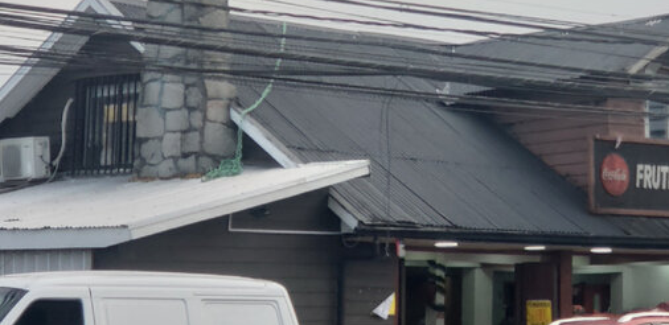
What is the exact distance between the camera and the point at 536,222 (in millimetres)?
23674

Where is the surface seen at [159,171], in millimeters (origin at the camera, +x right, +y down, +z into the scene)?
(-2395, 117, 23714)

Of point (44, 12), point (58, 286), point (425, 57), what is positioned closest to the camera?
point (58, 286)

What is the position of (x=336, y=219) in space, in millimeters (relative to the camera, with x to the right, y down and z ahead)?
(27, 728, 21827)

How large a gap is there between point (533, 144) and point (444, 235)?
5551 millimetres

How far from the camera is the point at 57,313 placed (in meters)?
15.3

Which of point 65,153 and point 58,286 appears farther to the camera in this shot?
point 65,153

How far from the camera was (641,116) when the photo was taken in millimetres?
26571

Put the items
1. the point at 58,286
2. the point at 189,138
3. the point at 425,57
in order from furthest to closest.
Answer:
the point at 425,57 > the point at 189,138 > the point at 58,286

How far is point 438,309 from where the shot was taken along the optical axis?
26.5 meters

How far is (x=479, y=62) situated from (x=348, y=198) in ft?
24.8

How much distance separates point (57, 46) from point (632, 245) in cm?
896

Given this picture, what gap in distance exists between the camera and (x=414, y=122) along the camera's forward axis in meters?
26.4

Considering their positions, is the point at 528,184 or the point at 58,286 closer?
the point at 58,286

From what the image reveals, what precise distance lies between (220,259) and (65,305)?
5.47 meters

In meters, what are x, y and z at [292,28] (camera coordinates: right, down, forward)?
(-0.68, -2.21, 28.38)

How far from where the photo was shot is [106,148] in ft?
83.2

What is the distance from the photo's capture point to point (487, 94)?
27.8m

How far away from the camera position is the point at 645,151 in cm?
2612

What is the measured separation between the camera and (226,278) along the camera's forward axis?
1661cm

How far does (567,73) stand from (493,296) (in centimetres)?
381

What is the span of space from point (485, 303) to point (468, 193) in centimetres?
395

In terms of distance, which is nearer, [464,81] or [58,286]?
[58,286]
